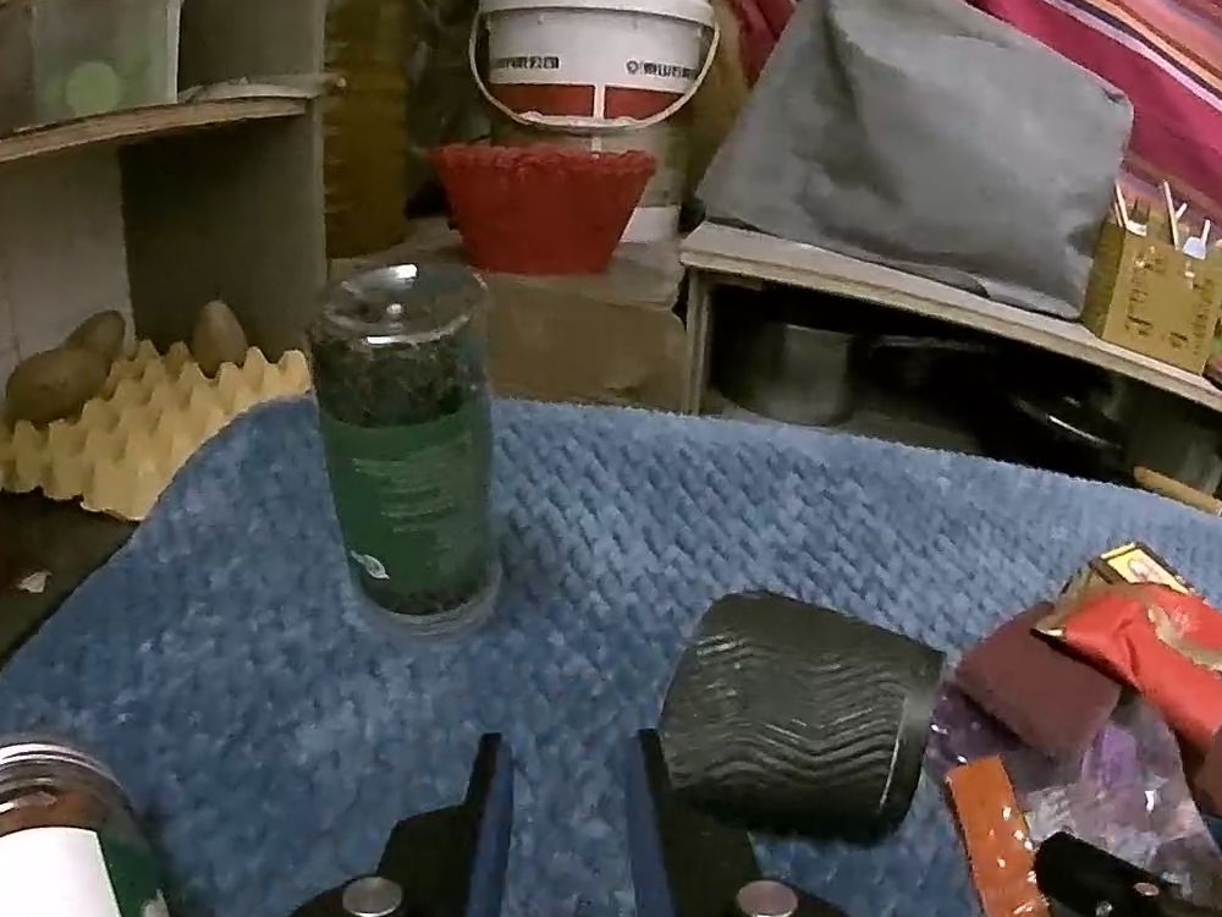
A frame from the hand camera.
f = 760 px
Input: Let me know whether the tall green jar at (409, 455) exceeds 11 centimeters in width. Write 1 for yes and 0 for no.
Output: 0
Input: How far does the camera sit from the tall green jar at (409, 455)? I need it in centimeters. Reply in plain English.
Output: Along the camera's viewing axis, the tall green jar at (409, 455) is 21.7 centimeters out.
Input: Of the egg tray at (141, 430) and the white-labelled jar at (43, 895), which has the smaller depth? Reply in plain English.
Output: In this photo, of the egg tray at (141, 430) and the white-labelled jar at (43, 895), the one closer to the camera is the white-labelled jar.
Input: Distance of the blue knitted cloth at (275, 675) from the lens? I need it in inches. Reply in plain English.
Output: The camera is separated from the blue knitted cloth at (275, 675) by 9.8 inches.
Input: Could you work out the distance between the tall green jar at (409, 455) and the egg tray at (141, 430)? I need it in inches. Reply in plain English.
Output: A string stretched from the tall green jar at (409, 455) to the egg tray at (141, 430) would measure 18.5 inches.
